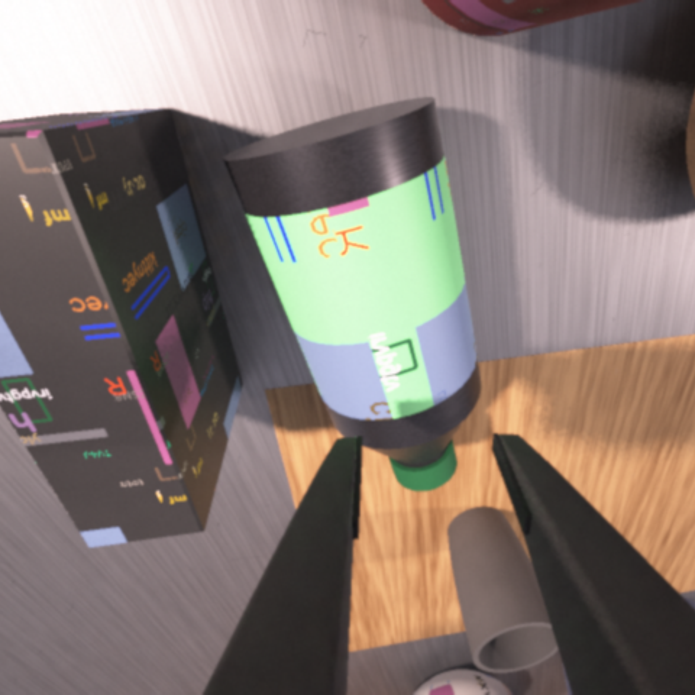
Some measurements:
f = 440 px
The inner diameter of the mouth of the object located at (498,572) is 4.2 cm.
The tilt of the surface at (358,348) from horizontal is 17°.
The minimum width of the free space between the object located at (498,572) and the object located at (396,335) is 7.7 cm.
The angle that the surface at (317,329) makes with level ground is 39°.
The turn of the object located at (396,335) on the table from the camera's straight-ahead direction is 12°.
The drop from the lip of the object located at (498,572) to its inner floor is 6.8 cm.
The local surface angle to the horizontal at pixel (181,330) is 90°.
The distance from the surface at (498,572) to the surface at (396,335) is 16.8 cm.
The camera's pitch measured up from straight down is 31°.
